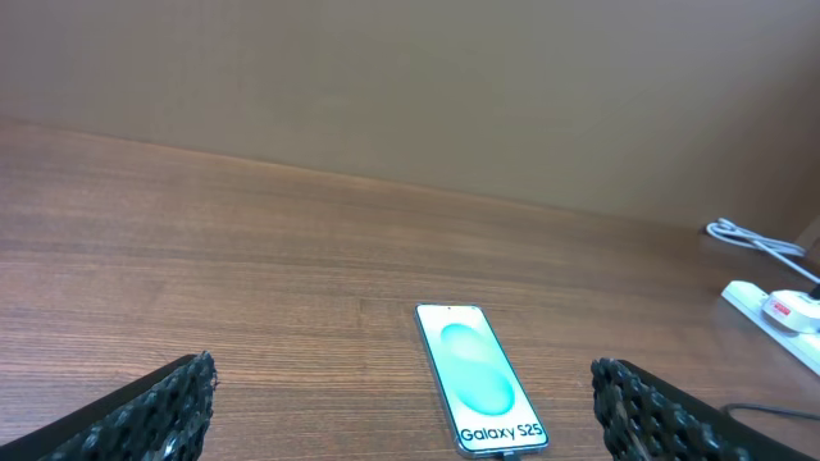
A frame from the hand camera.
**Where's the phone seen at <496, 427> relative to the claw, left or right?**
right

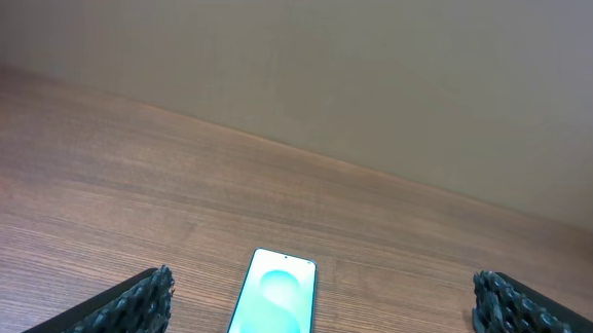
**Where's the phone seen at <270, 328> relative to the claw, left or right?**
left

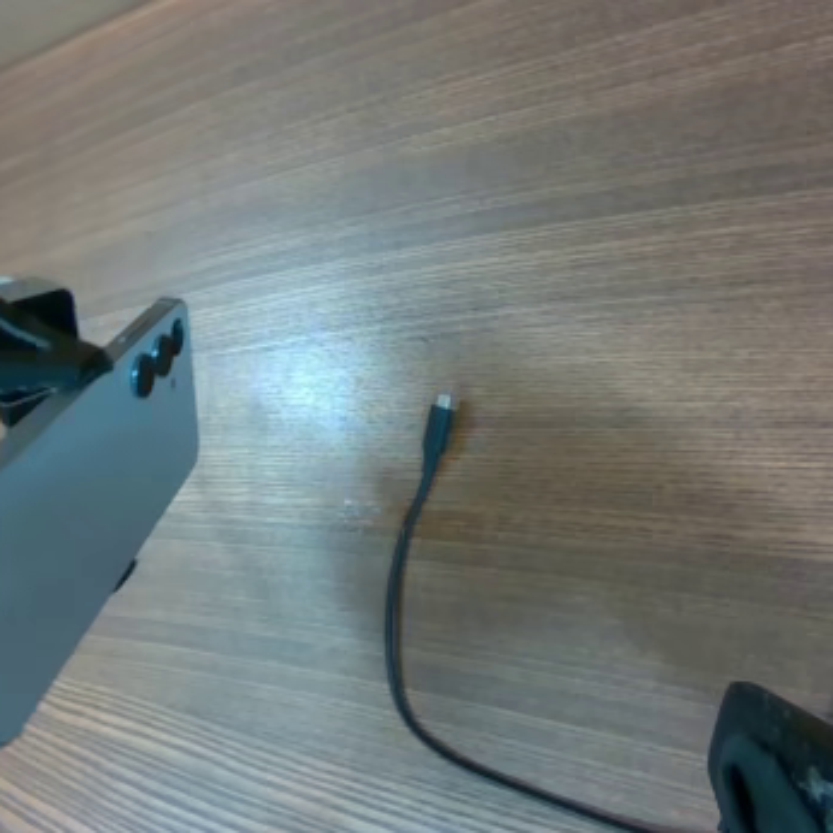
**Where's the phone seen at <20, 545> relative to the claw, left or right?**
left

